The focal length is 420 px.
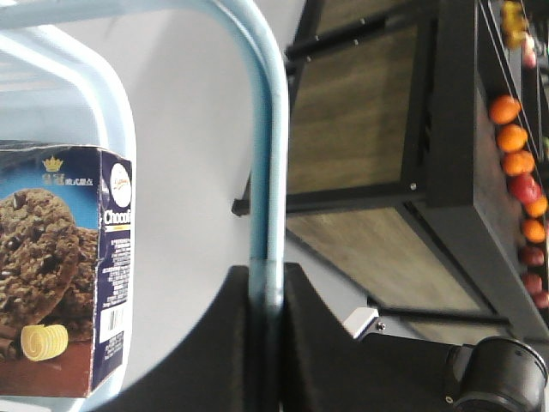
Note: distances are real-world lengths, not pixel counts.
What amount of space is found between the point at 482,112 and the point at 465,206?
2.003 feet

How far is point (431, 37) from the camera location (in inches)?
51.19

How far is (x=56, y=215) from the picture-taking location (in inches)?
8.62

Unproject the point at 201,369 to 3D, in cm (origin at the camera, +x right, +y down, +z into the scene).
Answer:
(-1.0, 2.9, 6.9)

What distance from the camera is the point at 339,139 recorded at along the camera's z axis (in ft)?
4.386

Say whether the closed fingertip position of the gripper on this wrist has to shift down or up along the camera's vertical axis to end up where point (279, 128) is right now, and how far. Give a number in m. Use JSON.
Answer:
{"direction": "up", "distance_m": 0.046}

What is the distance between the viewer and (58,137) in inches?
10.04

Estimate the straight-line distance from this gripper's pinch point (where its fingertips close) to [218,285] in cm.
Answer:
123.9

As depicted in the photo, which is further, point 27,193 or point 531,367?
point 531,367

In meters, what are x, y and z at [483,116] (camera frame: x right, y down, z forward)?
(0.717, -0.234, 1.395)

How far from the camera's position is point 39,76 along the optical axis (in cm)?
25.8

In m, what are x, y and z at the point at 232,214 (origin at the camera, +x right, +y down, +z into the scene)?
(-0.104, 0.088, 1.405)

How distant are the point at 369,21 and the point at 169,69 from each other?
77.9cm

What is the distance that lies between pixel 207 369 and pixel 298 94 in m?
1.587

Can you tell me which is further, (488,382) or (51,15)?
(488,382)

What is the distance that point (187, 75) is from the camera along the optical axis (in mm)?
1324

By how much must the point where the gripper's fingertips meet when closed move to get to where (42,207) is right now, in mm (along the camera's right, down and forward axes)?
(-114, -20, 98)

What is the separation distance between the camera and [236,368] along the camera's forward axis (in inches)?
2.73

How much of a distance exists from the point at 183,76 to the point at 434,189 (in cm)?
79.7

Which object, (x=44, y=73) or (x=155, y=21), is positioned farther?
(x=155, y=21)

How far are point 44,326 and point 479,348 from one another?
39.3 cm

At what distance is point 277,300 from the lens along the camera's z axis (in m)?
0.100

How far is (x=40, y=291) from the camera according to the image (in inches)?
9.02

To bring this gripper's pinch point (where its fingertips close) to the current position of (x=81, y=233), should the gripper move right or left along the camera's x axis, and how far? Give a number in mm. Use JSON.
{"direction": "left", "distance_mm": 94}

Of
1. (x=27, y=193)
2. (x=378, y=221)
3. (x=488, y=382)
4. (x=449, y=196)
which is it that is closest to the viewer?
(x=27, y=193)

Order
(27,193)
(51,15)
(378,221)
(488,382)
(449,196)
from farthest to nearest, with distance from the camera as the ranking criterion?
(378,221) → (449,196) → (488,382) → (27,193) → (51,15)

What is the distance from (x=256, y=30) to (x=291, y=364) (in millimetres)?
80
